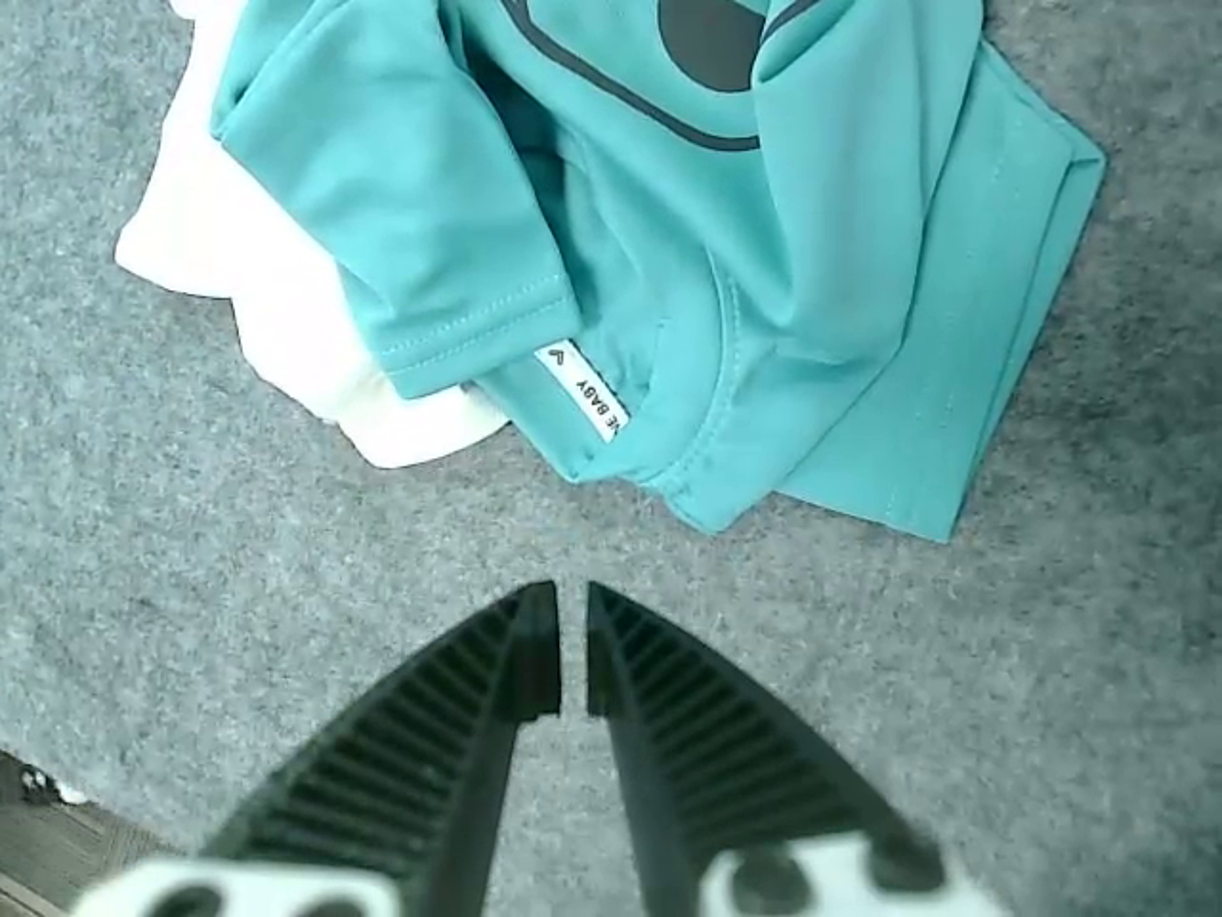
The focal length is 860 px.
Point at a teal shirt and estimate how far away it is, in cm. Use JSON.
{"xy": [766, 228], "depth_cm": 21.5}
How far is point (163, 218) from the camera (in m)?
0.270
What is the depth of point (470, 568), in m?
0.273
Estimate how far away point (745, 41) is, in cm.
21.2
